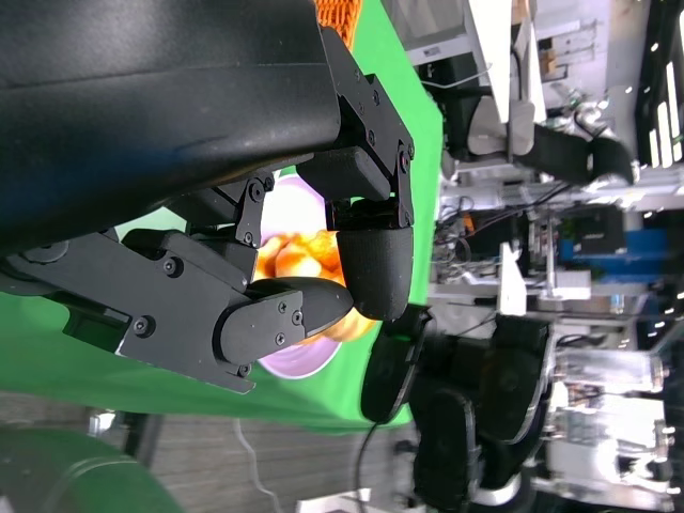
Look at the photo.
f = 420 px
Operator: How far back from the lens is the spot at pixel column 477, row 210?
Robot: 2.66 metres
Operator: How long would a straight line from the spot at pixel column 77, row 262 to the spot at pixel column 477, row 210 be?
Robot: 2.75 metres
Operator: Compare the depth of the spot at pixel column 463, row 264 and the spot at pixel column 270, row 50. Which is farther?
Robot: the spot at pixel column 463, row 264
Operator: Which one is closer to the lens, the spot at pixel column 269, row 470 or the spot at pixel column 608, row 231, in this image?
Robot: the spot at pixel column 269, row 470
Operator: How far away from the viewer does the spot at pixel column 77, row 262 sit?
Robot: 0.07 metres
